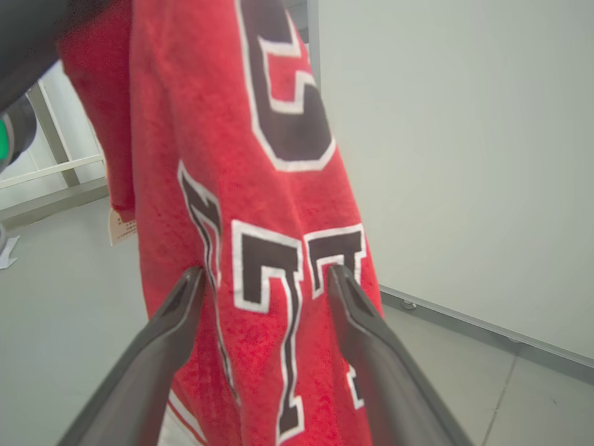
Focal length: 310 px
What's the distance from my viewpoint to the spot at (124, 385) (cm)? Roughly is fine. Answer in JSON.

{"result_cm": 6}

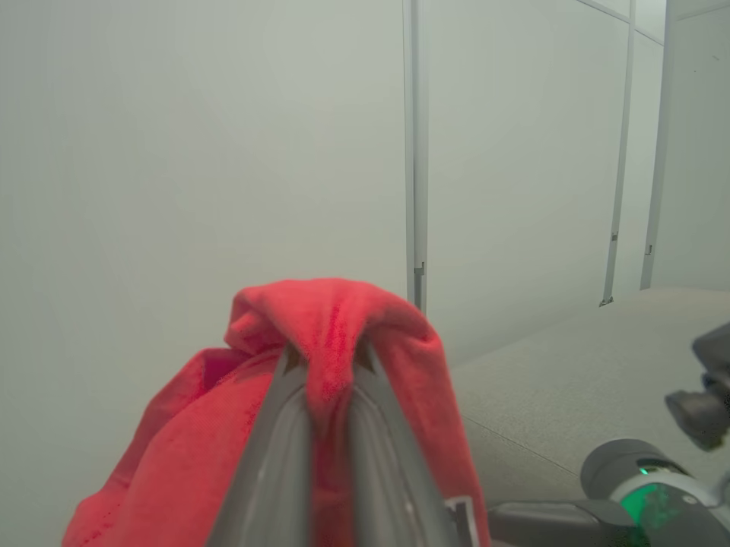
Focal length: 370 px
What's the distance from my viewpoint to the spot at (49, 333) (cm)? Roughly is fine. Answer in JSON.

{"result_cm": 51}

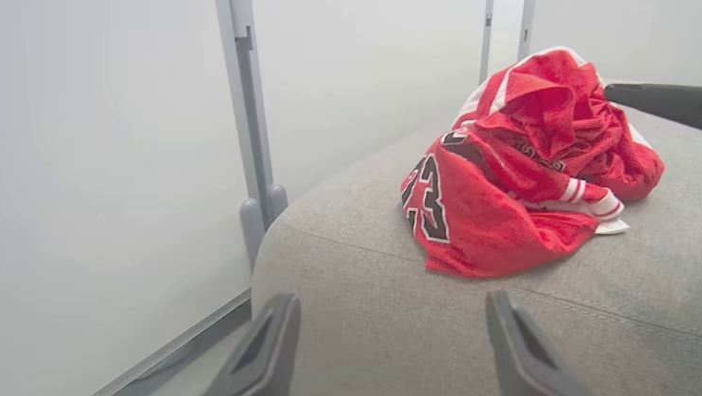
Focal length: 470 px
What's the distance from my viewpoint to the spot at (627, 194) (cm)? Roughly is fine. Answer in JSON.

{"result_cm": 42}

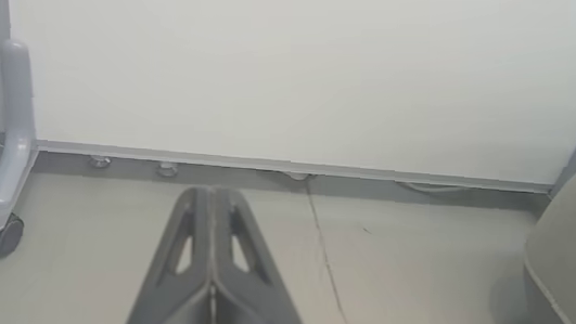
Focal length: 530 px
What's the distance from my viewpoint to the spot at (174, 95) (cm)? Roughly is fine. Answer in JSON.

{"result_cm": 80}

